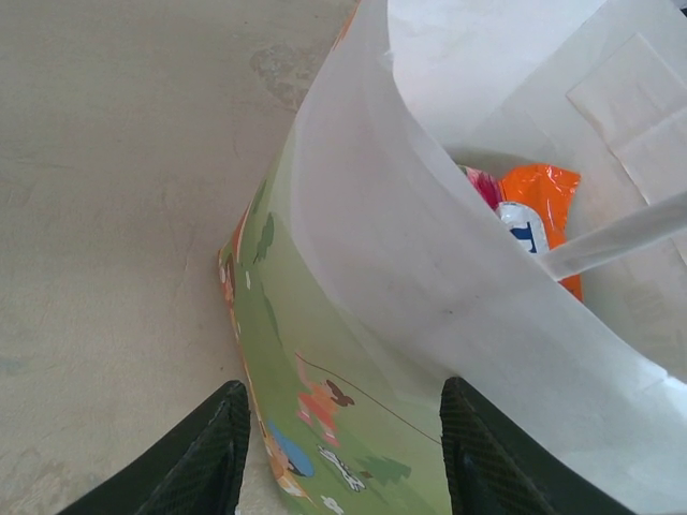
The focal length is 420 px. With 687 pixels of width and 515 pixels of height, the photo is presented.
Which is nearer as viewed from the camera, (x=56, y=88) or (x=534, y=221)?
(x=534, y=221)

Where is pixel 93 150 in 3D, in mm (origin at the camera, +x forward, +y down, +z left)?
(300, -75, 177)

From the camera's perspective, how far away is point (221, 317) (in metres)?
0.297

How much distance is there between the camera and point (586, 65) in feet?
0.646

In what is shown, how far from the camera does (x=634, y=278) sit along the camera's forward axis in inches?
8.31

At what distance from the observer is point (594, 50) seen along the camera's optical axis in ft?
0.630

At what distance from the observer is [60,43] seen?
31.8 centimetres

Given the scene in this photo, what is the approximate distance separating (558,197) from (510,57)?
78 millimetres

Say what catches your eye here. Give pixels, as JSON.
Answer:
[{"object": "bag", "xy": [354, 268]}]

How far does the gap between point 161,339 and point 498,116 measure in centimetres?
25.2

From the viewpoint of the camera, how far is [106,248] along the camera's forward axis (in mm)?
280

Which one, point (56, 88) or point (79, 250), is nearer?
point (79, 250)

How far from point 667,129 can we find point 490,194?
0.263 feet

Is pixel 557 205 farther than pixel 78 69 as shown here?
No

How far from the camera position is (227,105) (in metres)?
0.363

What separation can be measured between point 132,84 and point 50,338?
0.204 m

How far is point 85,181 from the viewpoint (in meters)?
0.289

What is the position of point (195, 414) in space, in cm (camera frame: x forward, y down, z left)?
(7.7, 3.0, 2.6)
